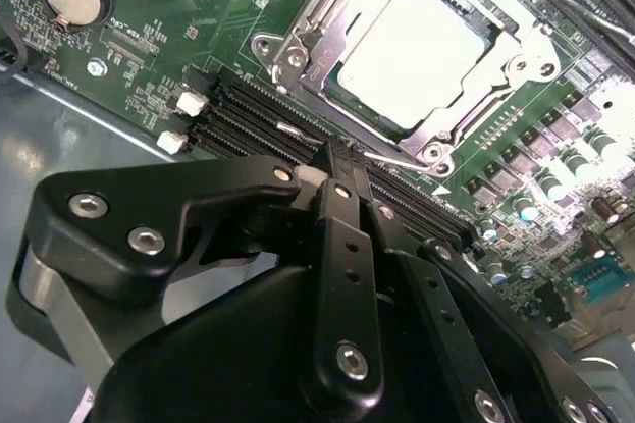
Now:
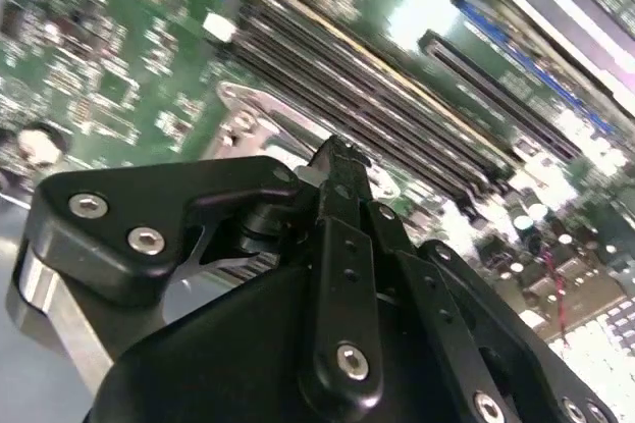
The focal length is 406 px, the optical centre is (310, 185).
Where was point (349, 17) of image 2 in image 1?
out of view
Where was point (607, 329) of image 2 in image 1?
out of view
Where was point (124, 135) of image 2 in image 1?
out of view
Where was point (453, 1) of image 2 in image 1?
out of view
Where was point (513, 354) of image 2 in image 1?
on the gripper
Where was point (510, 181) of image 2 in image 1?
out of view
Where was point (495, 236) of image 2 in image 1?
out of view
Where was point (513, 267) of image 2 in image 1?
out of view
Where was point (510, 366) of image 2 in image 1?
on the gripper
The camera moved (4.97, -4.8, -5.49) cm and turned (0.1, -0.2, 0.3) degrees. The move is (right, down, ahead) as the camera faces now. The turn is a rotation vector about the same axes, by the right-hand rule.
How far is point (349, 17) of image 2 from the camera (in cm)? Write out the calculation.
Match in image 1: out of view, so can't triangulate
Estimated depth ~ 16.3 cm
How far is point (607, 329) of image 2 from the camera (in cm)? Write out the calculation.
Match in image 1: out of view, so can't triangulate
Estimated depth ~ 19.5 cm
